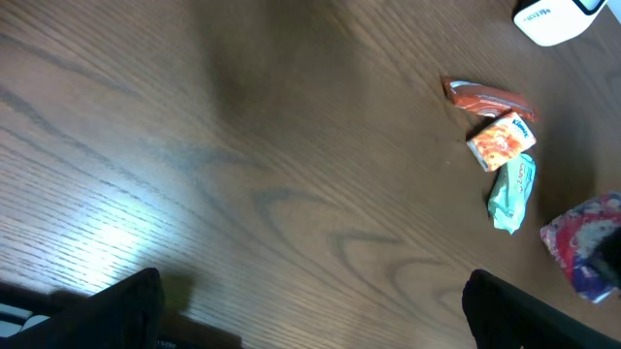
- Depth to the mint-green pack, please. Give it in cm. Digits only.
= 44.2
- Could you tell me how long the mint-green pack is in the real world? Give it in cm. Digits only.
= 11.2
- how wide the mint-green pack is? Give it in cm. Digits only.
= 5.1
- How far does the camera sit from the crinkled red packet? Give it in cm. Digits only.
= 41.6
